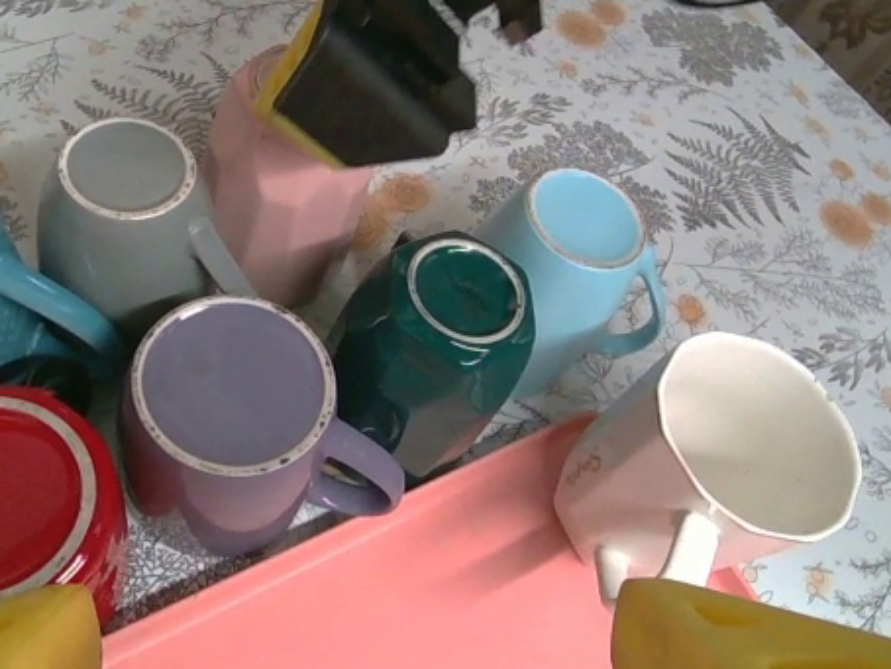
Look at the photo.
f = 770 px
Q: Given that the light blue mug at (568, 226) won't move, must the grey mug at (128, 238) go left or right to reach it?
A: right
Q: If the grey mug at (128, 238) marks the destination, how far should the dark green mug at (434, 336) travel left/right, up/down and forward/back as the camera sees it?
A: 4.5 in left, 1.5 in up and 0.5 in forward
Q: In the photo, do the fingertips sit to the right or to the left of the cream mug at (721, 463)?
A: left
Q: Going by the image alone, is the light blue mug at (568, 226) on the right or the left of the salmon-pink tray at (417, 658)?
A: right
Q: Given the salmon-pink tray at (417, 658), is the cream mug at (721, 463) down or up from it in the picture?
A: up
Q: In image coordinates, must the cream mug at (721, 463) move up or down to reach the light blue mug at (568, 226)?
A: up
